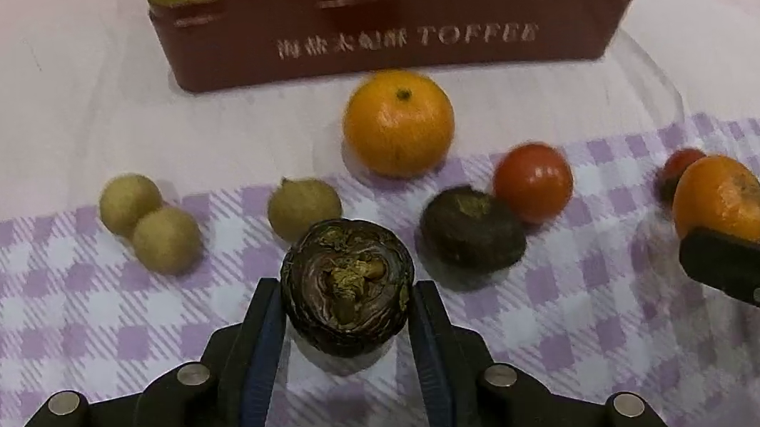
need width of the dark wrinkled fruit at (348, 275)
The dark wrinkled fruit at (348, 275) is roughly 3.5 centimeters across.
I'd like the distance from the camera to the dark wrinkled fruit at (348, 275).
The estimated depth of the dark wrinkled fruit at (348, 275) from the camera is 11.1 centimeters.
